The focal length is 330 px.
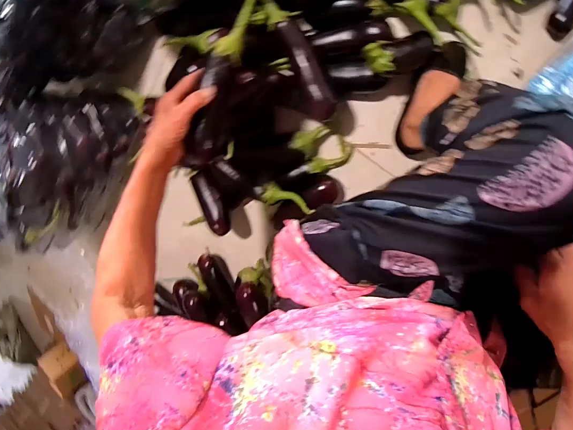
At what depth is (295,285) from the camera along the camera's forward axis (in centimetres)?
37.6

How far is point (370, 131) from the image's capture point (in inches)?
23.72

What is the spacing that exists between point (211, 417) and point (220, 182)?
540 mm

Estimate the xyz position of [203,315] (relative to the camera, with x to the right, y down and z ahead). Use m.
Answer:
(-0.227, 0.265, 0.825)

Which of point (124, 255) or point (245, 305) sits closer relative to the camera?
point (124, 255)

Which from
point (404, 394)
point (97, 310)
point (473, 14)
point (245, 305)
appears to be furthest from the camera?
point (245, 305)

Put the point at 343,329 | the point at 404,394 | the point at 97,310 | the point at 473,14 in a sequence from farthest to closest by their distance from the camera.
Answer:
the point at 473,14
the point at 97,310
the point at 343,329
the point at 404,394

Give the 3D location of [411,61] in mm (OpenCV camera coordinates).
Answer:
(203, -259, 475)

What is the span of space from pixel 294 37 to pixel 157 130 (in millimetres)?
284

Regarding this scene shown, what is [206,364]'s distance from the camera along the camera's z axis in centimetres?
23.7

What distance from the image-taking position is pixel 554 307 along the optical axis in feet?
0.747

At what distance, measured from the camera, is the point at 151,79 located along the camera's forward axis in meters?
0.719

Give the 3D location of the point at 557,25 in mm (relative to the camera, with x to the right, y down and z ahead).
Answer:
(497, -359, 377)

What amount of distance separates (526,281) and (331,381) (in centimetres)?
21.7

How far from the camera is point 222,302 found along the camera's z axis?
835 millimetres

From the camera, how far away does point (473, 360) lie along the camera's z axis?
261mm

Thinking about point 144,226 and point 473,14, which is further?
point 473,14

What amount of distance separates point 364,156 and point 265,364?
0.492m

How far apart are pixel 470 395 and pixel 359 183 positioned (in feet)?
1.588

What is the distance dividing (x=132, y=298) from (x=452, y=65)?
24.81 inches

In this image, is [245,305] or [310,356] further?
[245,305]

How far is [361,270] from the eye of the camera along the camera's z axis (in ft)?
1.107

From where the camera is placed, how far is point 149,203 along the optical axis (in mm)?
388
